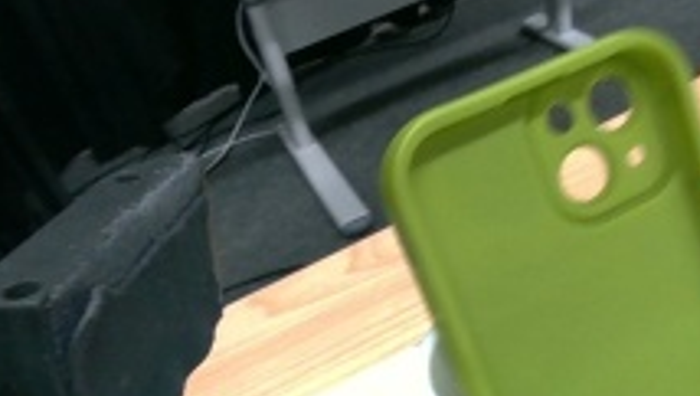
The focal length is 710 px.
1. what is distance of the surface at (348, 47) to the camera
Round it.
83 in
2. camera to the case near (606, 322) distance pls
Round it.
6 in
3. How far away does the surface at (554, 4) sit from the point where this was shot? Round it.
70 in
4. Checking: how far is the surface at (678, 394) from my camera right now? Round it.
7 in
